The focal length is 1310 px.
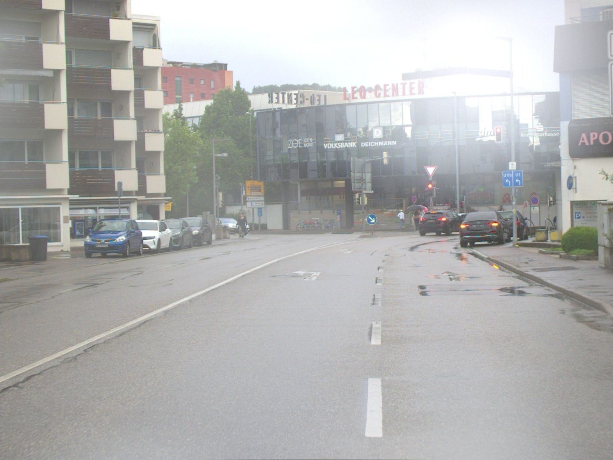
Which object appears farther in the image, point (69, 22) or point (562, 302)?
point (69, 22)

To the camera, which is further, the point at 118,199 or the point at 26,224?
the point at 118,199

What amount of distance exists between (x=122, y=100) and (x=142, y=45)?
11.1ft

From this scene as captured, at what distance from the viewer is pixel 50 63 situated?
60.5 meters

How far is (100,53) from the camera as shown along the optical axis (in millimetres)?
73745

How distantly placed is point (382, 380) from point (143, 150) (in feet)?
206

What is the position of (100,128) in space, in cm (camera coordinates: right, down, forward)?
(-1121, -550, 7148)

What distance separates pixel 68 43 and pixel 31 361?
50018 mm

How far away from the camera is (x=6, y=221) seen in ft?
219

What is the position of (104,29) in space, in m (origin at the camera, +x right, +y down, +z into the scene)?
(-11.00, -10.85, 71.46)

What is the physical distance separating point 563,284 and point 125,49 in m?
53.3

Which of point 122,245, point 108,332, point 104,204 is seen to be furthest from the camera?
point 104,204

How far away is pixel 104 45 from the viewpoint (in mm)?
73807

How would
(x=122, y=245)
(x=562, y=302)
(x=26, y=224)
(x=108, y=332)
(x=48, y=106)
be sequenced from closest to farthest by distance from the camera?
(x=108, y=332) < (x=562, y=302) < (x=122, y=245) < (x=48, y=106) < (x=26, y=224)

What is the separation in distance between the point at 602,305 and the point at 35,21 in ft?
153

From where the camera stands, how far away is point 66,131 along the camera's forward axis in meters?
62.2

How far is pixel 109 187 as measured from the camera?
71.8m

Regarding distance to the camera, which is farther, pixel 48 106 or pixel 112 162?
pixel 112 162

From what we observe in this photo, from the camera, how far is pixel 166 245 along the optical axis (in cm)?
5663

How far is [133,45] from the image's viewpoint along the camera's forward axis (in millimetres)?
73947

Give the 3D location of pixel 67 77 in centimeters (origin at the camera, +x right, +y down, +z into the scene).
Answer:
(-1123, -714, 6180)

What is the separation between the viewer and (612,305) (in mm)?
19381

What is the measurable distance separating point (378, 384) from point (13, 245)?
50.2 metres
